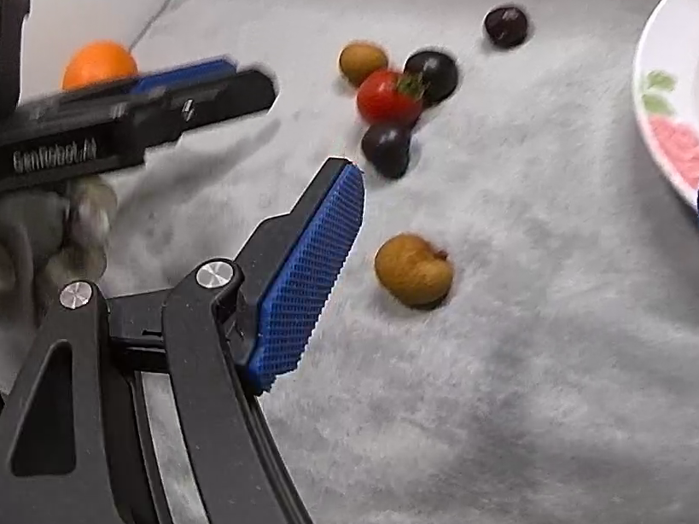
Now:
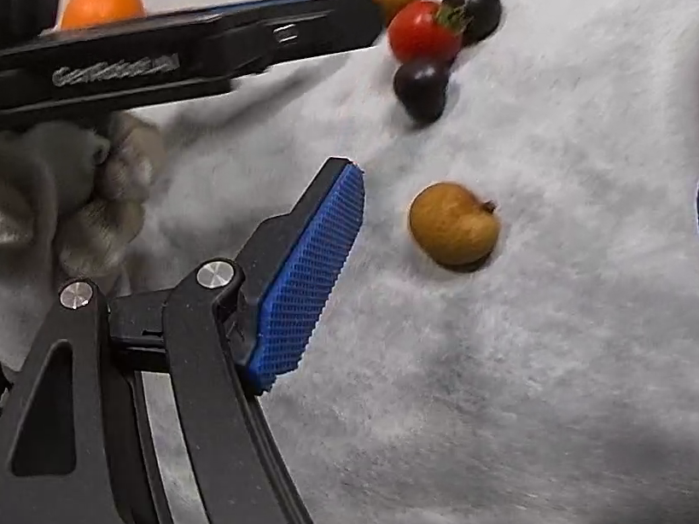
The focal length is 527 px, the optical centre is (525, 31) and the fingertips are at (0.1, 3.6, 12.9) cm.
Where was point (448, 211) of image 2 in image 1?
[406, 259]
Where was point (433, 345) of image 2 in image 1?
[400, 372]
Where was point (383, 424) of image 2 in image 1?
[359, 440]
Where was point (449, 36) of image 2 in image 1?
[409, 102]
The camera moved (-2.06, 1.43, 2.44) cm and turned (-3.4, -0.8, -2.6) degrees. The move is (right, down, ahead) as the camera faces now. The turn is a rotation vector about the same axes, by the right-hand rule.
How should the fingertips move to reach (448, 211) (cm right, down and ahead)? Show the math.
In image 1: (406, 259)
Lens distortion: too large to triangulate
Estimated depth ≈ 16.0 cm
Right of the camera ≈ -2.5 cm
Down from the camera ≈ 5.8 cm
From the fingertips = (right, down, depth) - fingertips = (-2.5, 5.8, 16.0) - (0.1, 3.6, 12.9) = (-2.6, 2.2, 3.1) cm
Between the fingers? no
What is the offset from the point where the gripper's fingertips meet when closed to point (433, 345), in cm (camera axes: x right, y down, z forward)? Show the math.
In image 1: (400, 372)
Lens distortion: too large to triangulate
Estimated depth ≈ 14.5 cm
Right of the camera ≈ -2.9 cm
Down from the camera ≈ 10.0 cm
From the fingertips = (right, down, depth) - fingertips = (-2.9, 10.0, 14.5) - (0.1, 3.6, 12.9) = (-3.0, 6.4, 1.6) cm
Between the fingers? no
